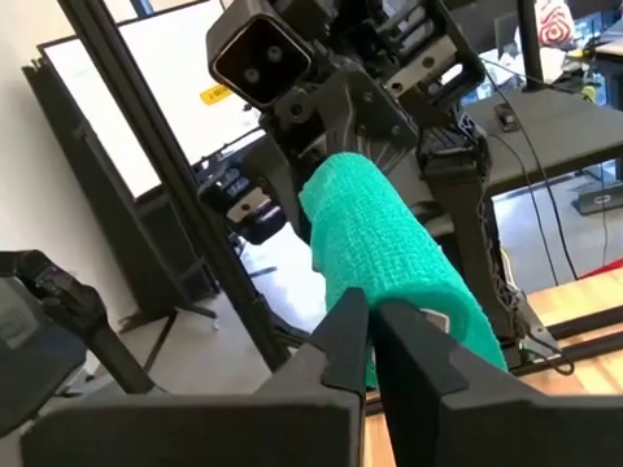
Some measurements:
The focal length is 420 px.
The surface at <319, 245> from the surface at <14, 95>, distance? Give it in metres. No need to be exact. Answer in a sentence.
The Euclidean distance from the surface at <319, 245> to the surface at <14, 95> measures 3.2 m.
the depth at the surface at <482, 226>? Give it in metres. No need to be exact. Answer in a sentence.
Looking through the camera, the surface at <482, 226> is about 0.6 m away.
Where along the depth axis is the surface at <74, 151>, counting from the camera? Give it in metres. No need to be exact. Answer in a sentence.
Relative to the camera, the surface at <74, 151> sits at a depth of 2.7 m.
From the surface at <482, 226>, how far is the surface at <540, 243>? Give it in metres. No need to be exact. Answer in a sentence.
A string stretched from the surface at <482, 226> to the surface at <540, 243> would measure 1.9 m.
